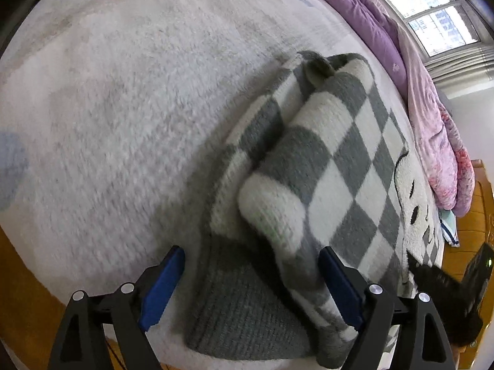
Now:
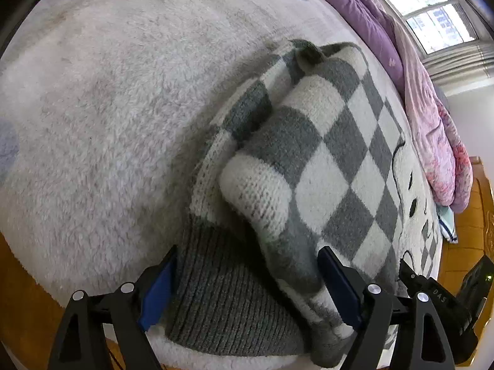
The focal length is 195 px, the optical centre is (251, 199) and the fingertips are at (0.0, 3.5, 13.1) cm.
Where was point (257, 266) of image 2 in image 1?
[270, 277]
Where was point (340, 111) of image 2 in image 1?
[348, 128]
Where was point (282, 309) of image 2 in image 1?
[292, 315]
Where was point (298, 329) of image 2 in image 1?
[305, 333]
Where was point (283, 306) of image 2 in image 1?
[293, 313]
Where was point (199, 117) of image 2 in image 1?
[213, 134]
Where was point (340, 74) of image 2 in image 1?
[349, 90]
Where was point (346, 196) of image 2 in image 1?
[351, 208]
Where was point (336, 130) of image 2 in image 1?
[344, 147]
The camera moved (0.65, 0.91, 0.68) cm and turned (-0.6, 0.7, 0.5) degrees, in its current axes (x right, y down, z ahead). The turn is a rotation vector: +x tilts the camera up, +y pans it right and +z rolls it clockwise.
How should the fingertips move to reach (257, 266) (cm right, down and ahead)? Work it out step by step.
In image 1: (270, 277)
Lens distortion: small
Without the rotation = (270, 277) rotated by (0.6, -0.7, -0.5) degrees = (268, 274)
Disparity in x = 268 - 257 = 11 px
Pixels from centre = 268 - 251 = 17 px
Depth = (focal length × move right - pixels from centre × move ahead) / disparity = (195 × 0.65 - 17 × 0.68) / 11 = (126.75 - 11.56) / 11 = 115.19 / 11 = 10.5 cm
Right of the camera ≈ 0.3 cm
Down from the camera ≈ 3.8 cm
From the fingertips = (right, down, depth) - fingertips = (0.3, 3.8, 10.5) - (0.0, 3.5, 13.1) = (0.3, 0.3, -2.6) cm
If I closed now, would that point be between the fingertips? maybe
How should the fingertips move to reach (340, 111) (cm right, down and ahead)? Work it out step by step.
In image 1: (348, 128)
Lens distortion: too large to triangulate
Depth by eye ≈ 12.4 cm
Right of the camera ≈ 6.7 cm
Down from the camera ≈ -6.6 cm
From the fingertips = (right, down, depth) - fingertips = (6.7, -6.6, 12.4) - (0.0, 3.5, 13.1) = (6.7, -10.1, -0.7) cm
If I closed now, would that point be between the fingertips? no
